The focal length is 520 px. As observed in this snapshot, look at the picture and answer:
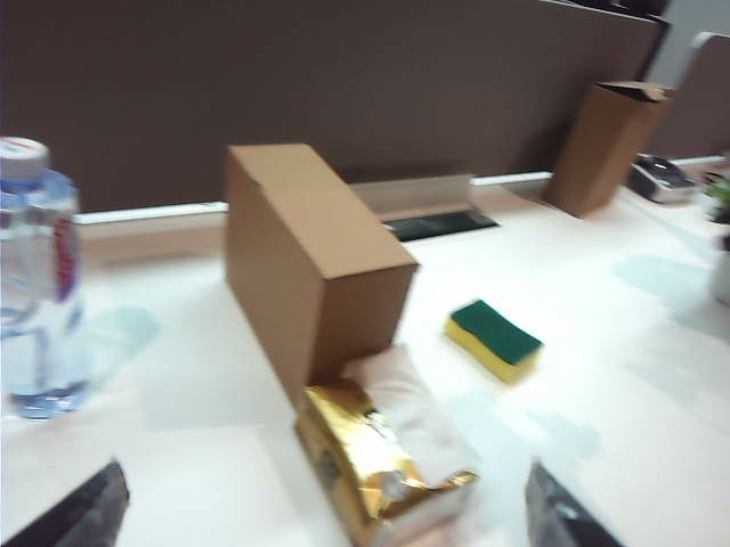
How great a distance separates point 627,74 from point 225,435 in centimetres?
105.1

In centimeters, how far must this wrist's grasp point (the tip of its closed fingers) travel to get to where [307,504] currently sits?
36.7

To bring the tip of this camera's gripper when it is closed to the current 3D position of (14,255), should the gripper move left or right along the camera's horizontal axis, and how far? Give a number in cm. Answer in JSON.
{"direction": "left", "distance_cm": 23.0}

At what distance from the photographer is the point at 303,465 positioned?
45.5 cm

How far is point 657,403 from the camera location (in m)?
0.628

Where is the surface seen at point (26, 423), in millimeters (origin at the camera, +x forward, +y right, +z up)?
(428, -287, -123)

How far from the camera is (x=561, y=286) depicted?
0.804 meters

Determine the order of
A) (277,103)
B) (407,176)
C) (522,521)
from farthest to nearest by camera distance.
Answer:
(407,176) → (277,103) → (522,521)

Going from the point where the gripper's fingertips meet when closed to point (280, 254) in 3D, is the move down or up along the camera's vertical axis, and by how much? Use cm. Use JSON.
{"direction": "up", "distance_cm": 5.6}

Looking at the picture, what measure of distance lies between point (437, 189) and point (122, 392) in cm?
61.7

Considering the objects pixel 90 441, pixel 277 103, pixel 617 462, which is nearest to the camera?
pixel 90 441

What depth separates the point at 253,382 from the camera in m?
0.517

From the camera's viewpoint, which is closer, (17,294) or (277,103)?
(17,294)

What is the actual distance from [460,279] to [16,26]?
0.589m

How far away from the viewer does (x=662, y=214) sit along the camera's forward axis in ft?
3.782

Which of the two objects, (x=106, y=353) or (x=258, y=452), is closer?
(x=258, y=452)

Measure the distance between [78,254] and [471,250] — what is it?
58.7 cm

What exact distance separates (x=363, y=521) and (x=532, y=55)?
798 millimetres

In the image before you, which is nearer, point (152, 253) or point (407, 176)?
point (152, 253)

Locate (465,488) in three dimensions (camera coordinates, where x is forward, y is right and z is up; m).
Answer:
(0.423, 0.074, -0.174)

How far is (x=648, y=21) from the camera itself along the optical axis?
1.002 meters

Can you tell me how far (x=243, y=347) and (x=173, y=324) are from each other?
8.0 cm

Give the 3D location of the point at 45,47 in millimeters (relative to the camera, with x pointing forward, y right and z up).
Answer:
(514, -327, 226)

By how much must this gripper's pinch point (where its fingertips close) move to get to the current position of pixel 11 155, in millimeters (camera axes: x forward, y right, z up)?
(227, -216, 112)

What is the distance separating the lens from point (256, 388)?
512mm

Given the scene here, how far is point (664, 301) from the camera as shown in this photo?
0.839m

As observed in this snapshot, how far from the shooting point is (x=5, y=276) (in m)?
0.353
